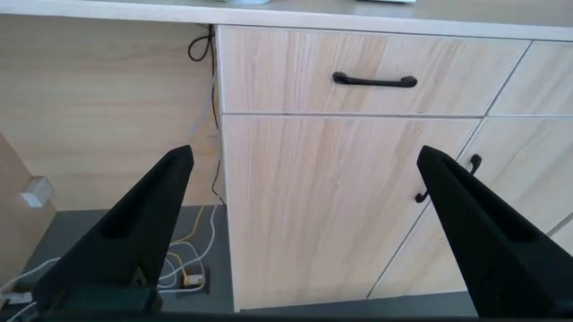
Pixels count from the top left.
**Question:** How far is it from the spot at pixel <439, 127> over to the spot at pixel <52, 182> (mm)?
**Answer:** Approximately 1400 mm.

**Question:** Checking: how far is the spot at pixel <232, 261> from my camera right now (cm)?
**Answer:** Approximately 78.1 cm.

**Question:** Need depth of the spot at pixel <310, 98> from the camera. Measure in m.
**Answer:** Approximately 0.465 m.

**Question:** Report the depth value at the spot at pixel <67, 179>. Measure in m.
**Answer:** Approximately 1.186 m.

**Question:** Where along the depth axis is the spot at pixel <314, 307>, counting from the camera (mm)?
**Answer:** Approximately 1061 mm.

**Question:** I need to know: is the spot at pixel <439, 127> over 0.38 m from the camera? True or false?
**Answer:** True.

